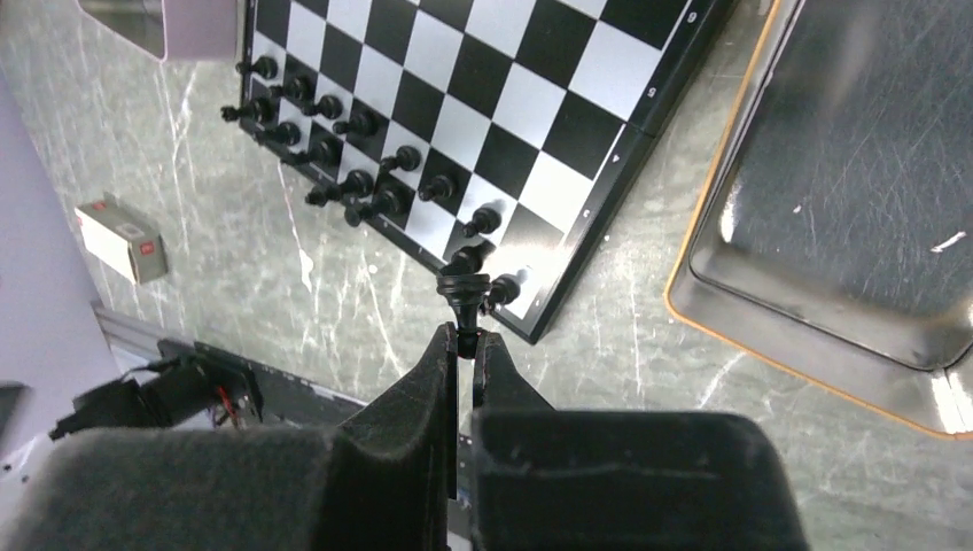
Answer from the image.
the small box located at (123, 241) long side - 12cm
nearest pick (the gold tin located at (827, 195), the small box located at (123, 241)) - The gold tin
